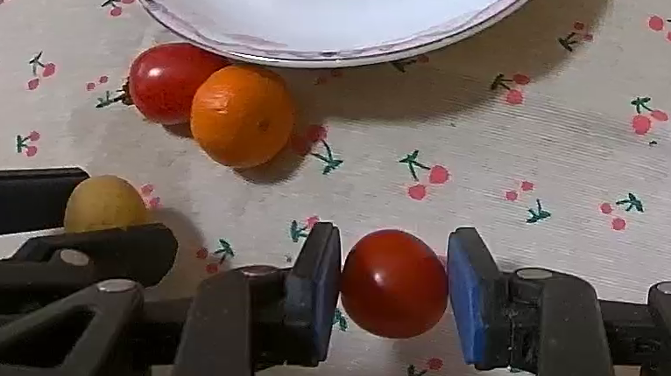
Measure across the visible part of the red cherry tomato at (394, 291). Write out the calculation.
Real span ≈ 2.4 cm
Edges: (394, 229), (394, 337)
Apparent span = 337 − 229 = 108 px
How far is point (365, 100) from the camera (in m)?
0.222
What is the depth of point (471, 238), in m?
0.131
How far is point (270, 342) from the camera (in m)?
0.097
